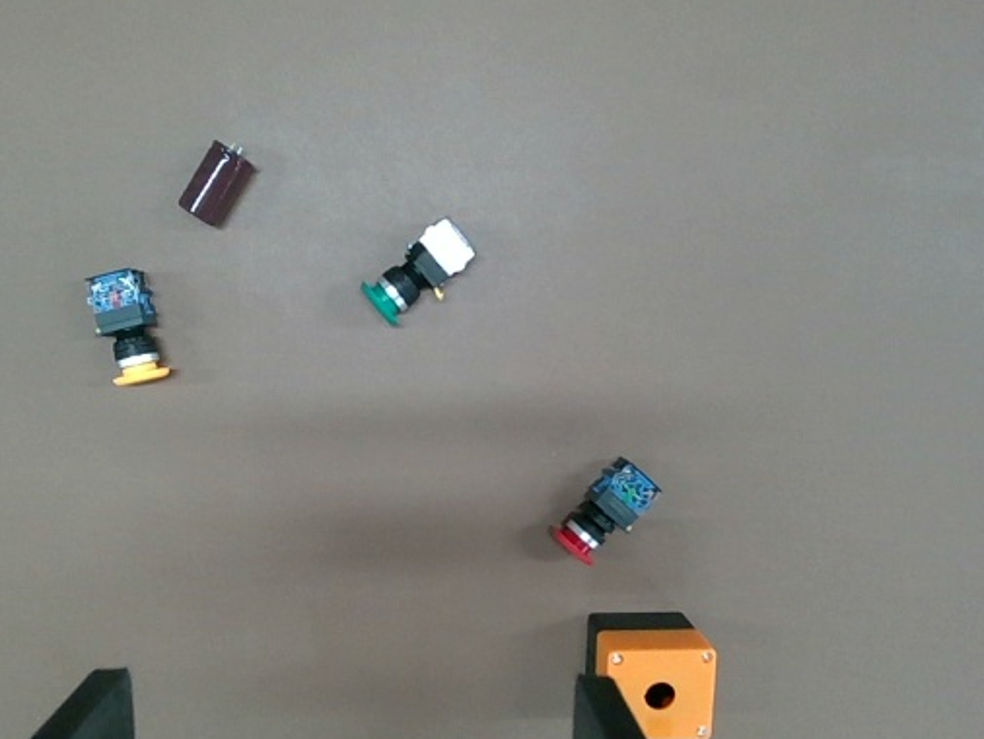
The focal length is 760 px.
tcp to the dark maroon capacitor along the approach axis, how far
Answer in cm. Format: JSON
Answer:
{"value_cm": 36.9}
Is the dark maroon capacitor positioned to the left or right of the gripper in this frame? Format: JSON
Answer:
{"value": "left"}
